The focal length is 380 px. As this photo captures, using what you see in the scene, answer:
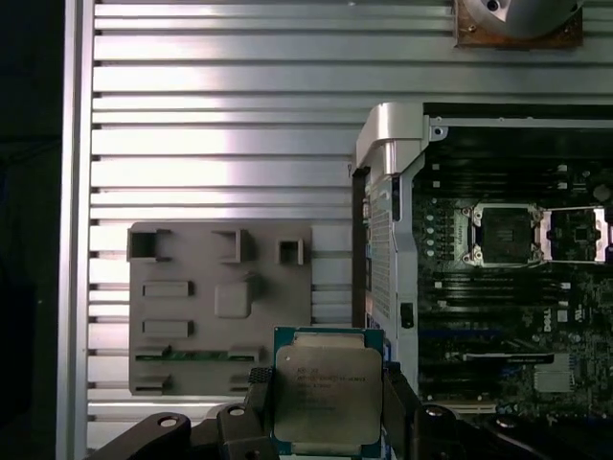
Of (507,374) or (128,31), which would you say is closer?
(507,374)

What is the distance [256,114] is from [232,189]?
98 mm

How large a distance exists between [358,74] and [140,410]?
493 mm

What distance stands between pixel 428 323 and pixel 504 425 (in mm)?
353

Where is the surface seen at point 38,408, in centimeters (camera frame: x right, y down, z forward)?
(-90.9, 59.7, 128.5)

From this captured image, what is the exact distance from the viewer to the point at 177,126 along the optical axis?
472mm

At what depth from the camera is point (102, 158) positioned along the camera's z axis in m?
0.474

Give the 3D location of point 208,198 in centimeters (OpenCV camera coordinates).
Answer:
(-11.9, -4.3, 46.9)

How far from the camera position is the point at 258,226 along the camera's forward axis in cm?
46.2

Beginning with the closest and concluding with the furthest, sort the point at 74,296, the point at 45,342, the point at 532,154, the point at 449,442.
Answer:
1. the point at 449,442
2. the point at 532,154
3. the point at 74,296
4. the point at 45,342

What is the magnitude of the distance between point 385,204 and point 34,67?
5.036 ft

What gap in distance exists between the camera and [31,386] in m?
1.288

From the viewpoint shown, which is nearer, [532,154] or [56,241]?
[532,154]

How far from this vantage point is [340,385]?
150mm

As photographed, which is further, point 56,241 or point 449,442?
point 56,241

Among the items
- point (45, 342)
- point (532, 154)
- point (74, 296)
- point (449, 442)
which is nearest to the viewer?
point (449, 442)

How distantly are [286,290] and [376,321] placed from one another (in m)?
0.123

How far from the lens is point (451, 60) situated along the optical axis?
47.6cm

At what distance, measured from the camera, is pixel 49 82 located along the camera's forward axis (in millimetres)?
1324

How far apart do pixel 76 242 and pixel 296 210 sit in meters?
0.276

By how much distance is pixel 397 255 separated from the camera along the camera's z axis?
0.296 m

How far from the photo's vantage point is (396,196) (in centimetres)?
31.3

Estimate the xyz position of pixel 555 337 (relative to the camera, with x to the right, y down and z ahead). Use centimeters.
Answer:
(29.5, 12.2, 44.4)
